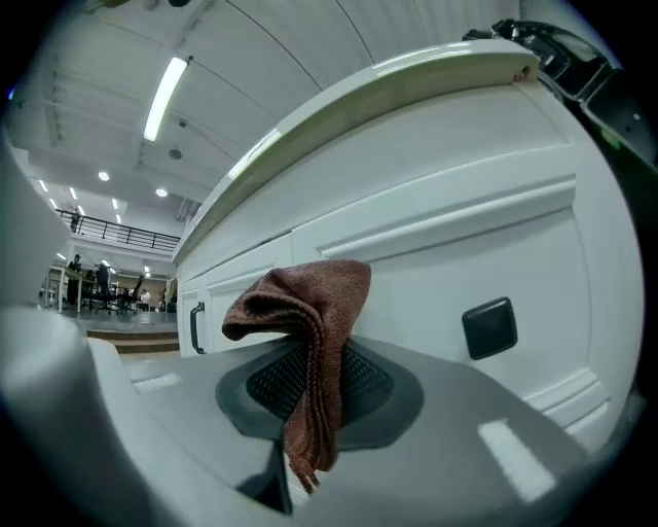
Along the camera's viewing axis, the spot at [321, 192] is 6.1 in out.
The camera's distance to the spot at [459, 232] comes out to 3.5 in.
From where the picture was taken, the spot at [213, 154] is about 80.7 in away.
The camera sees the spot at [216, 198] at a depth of 9.3 in.
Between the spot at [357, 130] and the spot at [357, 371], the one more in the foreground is the spot at [357, 371].
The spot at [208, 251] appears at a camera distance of 12.2 in.
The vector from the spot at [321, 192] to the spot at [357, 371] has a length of 6.1 in.
